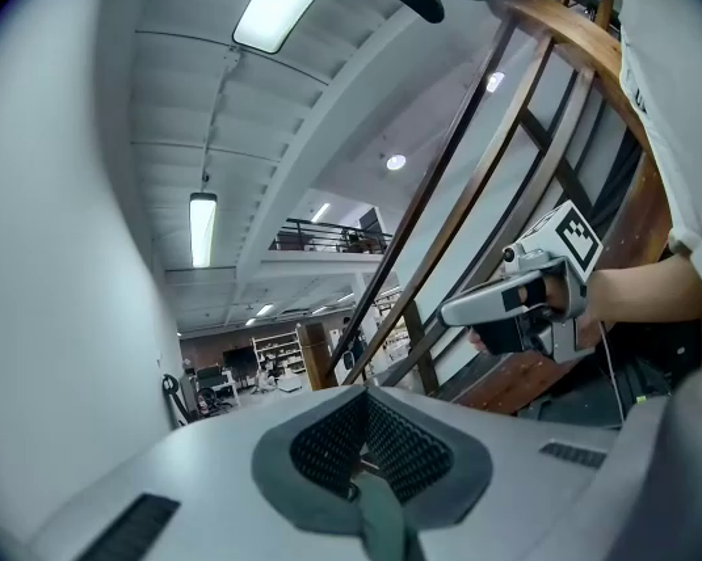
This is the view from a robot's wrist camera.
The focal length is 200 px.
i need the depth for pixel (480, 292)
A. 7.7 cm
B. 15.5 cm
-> B.
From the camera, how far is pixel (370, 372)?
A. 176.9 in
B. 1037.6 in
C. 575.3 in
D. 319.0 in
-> A.
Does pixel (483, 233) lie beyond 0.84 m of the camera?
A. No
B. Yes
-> B.
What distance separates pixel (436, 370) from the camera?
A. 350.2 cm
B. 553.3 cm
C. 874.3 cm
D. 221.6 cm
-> D.
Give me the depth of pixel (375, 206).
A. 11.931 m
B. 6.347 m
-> B.
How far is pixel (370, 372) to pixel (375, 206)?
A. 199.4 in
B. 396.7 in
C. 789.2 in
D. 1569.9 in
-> A.
